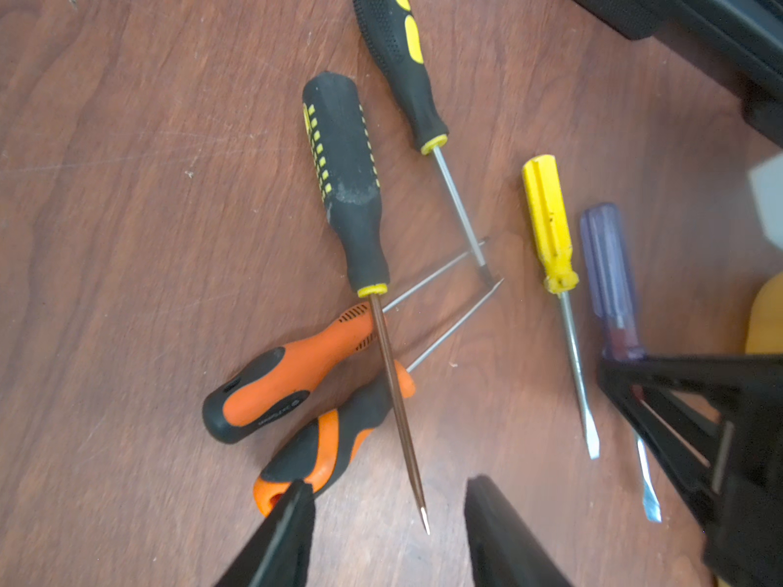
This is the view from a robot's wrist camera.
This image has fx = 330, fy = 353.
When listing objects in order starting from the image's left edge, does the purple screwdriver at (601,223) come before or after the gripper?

after

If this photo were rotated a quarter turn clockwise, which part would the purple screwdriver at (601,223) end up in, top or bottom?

bottom

